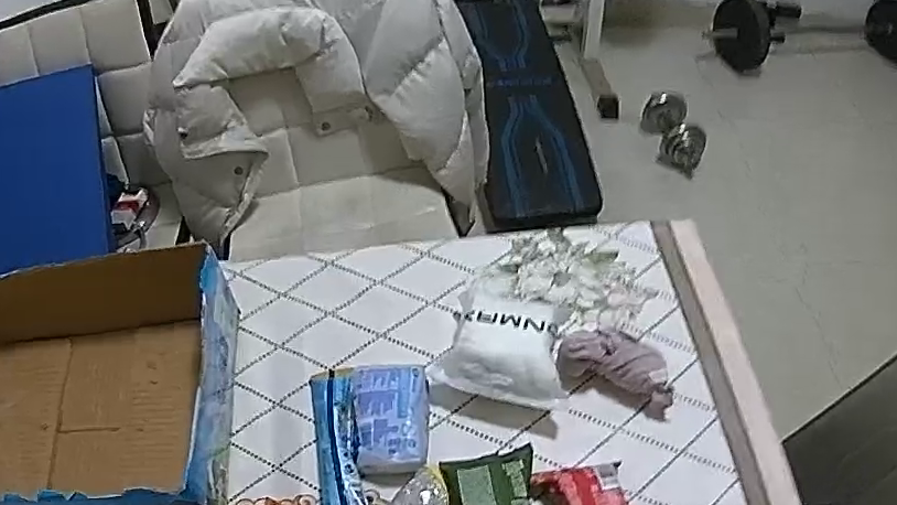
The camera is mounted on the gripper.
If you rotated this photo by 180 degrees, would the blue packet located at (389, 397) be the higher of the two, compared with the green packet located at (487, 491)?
no
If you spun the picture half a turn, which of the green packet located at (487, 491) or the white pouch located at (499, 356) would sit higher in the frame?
the green packet
